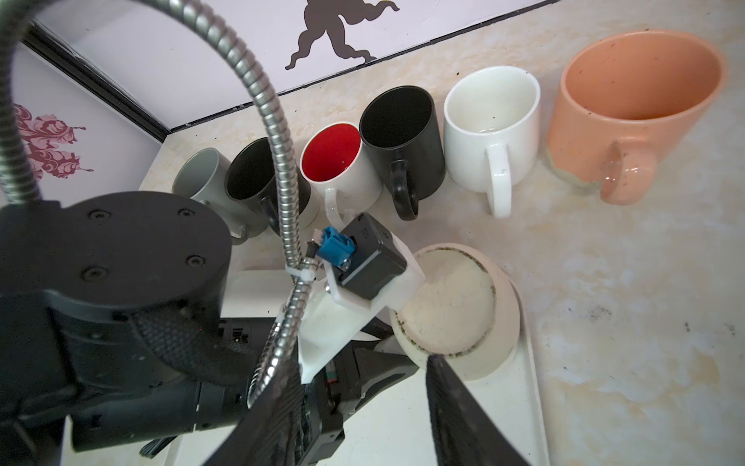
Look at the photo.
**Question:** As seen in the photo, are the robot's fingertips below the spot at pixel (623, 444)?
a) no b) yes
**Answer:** a

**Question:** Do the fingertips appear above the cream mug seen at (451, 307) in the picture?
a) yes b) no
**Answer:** b

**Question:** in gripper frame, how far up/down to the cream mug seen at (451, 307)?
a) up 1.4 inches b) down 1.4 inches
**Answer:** b

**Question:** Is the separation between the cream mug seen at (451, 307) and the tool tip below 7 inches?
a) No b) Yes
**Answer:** b

